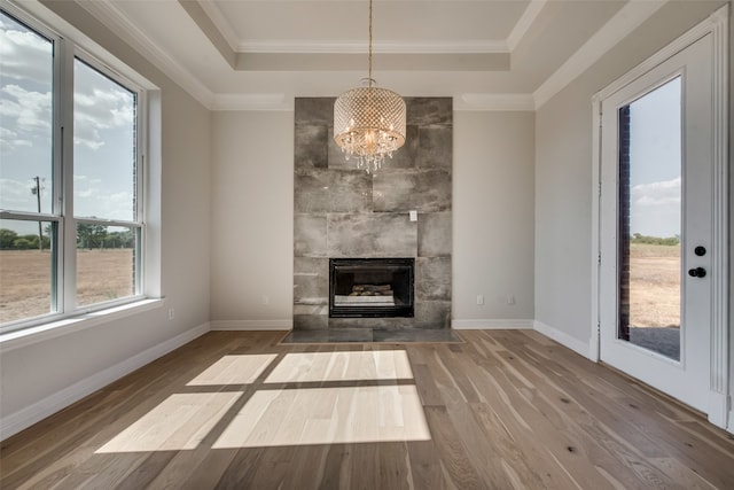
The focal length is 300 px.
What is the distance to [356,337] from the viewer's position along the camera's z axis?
3447 mm

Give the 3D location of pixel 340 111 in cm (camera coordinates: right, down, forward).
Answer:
(-22, -107, 244)

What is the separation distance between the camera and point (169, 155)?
3.03 m

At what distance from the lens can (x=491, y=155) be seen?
12.6 ft

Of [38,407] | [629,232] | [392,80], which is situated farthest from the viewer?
[392,80]

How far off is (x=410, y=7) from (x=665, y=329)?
3248 millimetres

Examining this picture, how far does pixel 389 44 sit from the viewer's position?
10.3 feet

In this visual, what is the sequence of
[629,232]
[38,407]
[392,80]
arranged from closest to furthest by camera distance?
[38,407]
[629,232]
[392,80]

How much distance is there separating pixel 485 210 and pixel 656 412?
7.98 feet

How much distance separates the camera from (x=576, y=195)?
3062 mm

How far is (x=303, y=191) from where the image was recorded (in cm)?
378

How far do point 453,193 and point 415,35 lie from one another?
175 cm

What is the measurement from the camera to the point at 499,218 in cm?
381

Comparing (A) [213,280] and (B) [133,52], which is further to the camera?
(A) [213,280]

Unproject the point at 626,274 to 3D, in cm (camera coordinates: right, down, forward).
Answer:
(216, 25, 253)

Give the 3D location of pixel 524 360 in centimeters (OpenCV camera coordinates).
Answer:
(143, 105, 276)

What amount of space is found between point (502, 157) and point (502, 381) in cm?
268

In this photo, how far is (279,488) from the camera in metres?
1.33

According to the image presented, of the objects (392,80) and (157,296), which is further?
(392,80)

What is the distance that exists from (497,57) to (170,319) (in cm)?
430

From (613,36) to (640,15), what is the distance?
25 centimetres

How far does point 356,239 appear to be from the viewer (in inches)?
149

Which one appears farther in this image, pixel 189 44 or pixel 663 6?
pixel 189 44
